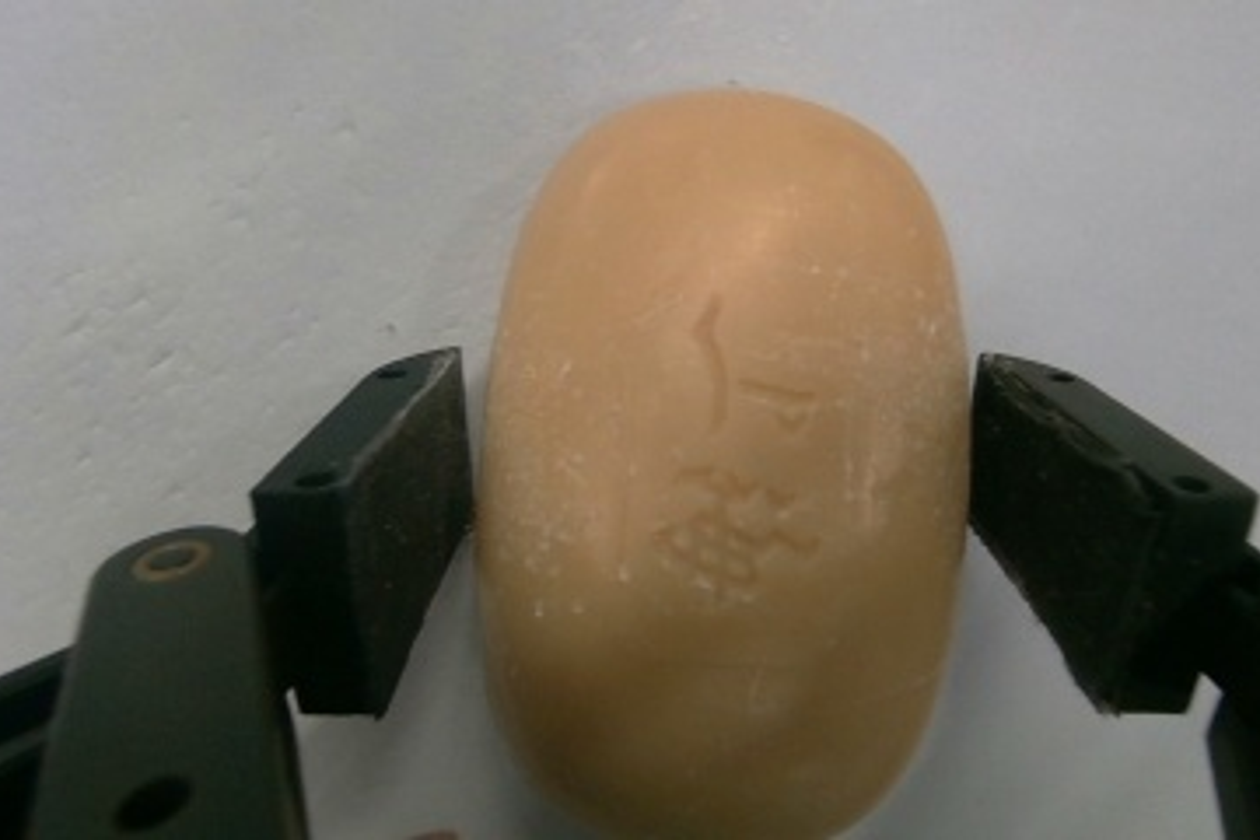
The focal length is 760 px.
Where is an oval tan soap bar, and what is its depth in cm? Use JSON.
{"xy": [722, 516], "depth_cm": 7.7}
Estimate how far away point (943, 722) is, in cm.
11.1
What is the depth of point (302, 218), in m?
0.108
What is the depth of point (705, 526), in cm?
7.7
